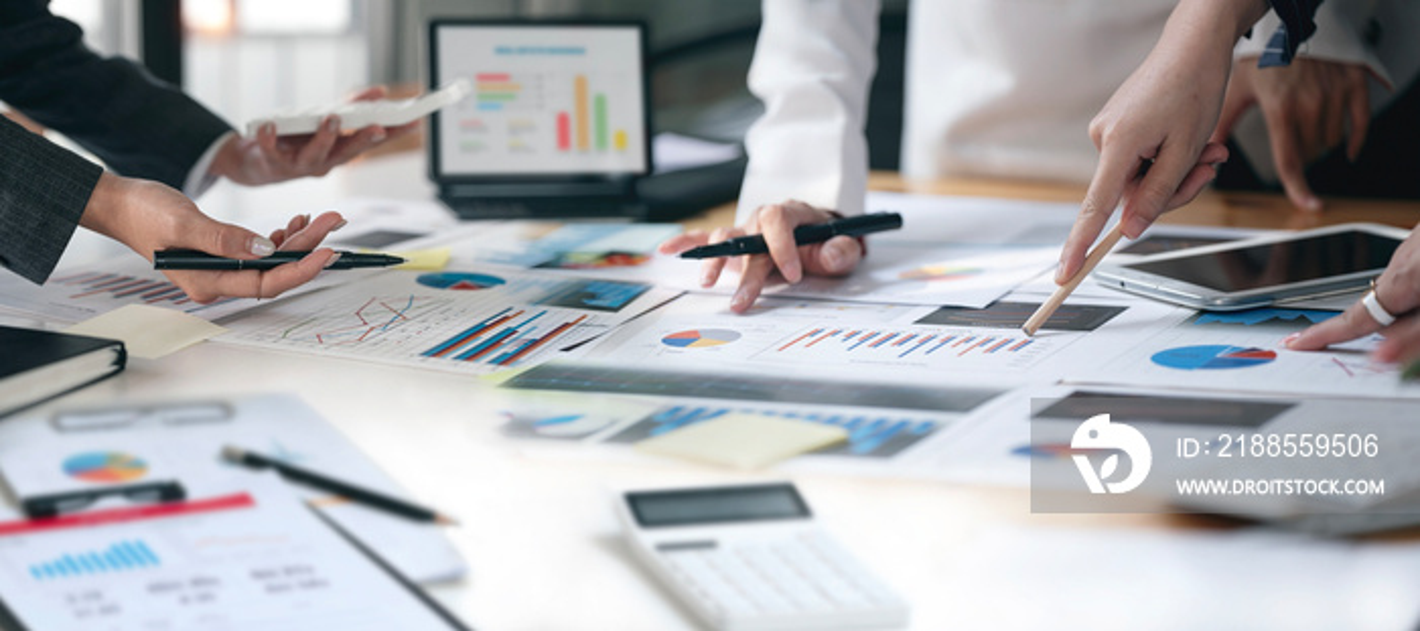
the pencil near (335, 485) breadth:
0.2 inches.
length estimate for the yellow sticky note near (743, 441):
4.2 inches.
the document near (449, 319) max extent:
11.4 inches.
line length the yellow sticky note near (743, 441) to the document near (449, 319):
12.0 inches.
